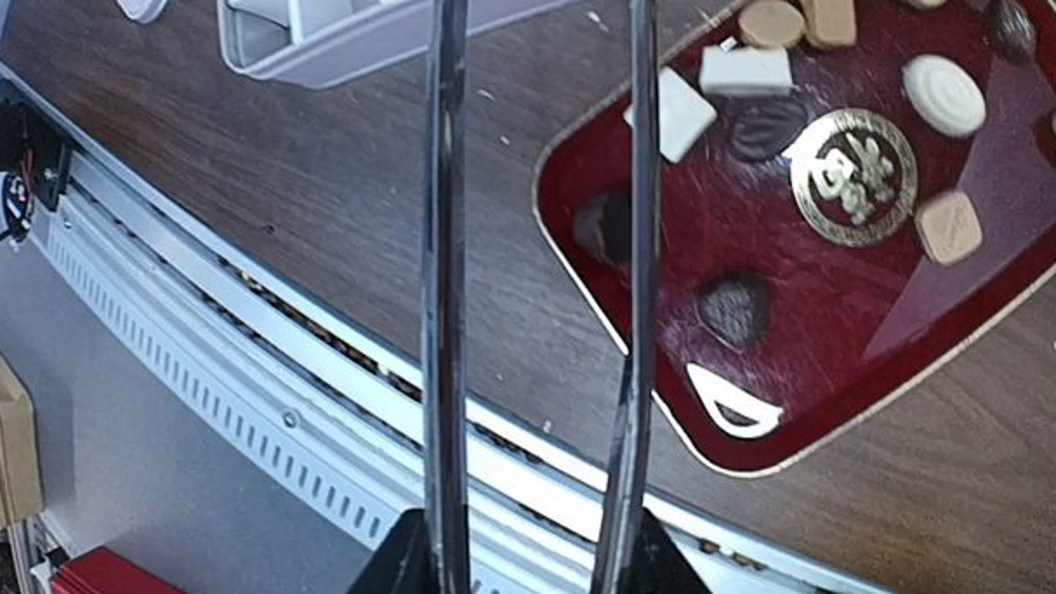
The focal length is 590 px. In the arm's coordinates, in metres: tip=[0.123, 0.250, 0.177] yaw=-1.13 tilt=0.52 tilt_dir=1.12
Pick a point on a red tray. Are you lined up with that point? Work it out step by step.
Red tray: at (869, 318)
Going straight down, the gripper lands at: (527, 533)
Error right in the picture ≈ 0.094 m
Error up in the picture ≈ 0.007 m
Picture right, in the arm's axes = (cos(yaw), sin(yaw)) = (cos(-1.13), sin(-1.13)) = (0.427, -0.904)
Picture up, in the arm's axes = (-sin(yaw), cos(yaw)) = (0.904, 0.427)
Move = error right × picture right + error up × picture up = 0.094 × (0.427, -0.904) + 0.007 × (0.904, 0.427) = (0.046, -0.082) m
New position = tip + move = (0.123, 0.250) + (0.046, -0.082) = (0.169, 0.168) m
Length of the move = √(0.046² + (-0.082)²) = 0.094 m
Lined up (within 0.02 m)? 0.094 ≥ 0.02, so no
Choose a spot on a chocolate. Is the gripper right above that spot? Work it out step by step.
Chocolate: at (735, 301)
Going straight down, the gripper lands at: (527, 533)
Error right in the picture ≈ 0.034 m
Error up in the picture ≈ 0.018 m
Picture right, in the arm's axes = (cos(yaw), sin(yaw)) = (cos(-1.13), sin(-1.13)) = (0.427, -0.904)
Picture up, in the arm's axes = (-sin(yaw), cos(yaw)) = (0.904, 0.427)
Move = error right × picture right + error up × picture up = 0.034 × (0.427, -0.904) + 0.018 × (0.904, 0.427) = (0.031, -0.023) m
New position = tip + move = (0.123, 0.250) + (0.031, -0.023) = (0.154, 0.227) m
Length of the move = √(0.031² + (-0.023)²) = 0.039 m
Lined up (within 0.02 m)? 0.039 ≥ 0.02, so no
